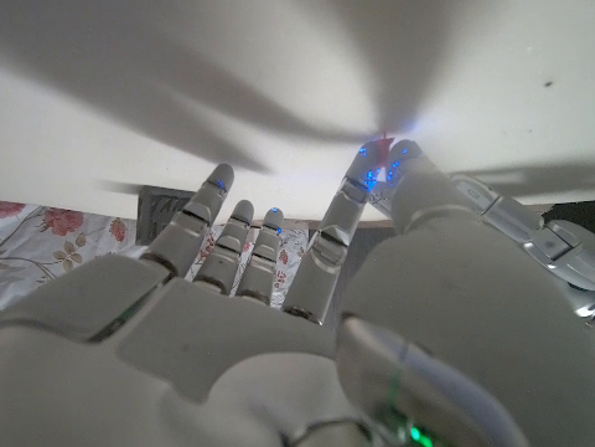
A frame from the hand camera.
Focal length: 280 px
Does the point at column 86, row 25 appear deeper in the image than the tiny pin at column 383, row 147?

no

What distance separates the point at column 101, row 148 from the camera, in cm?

16.0

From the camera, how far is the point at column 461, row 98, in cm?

11.7

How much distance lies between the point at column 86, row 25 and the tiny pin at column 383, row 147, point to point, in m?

0.125

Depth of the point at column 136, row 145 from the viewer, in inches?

6.2

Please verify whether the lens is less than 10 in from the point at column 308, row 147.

yes

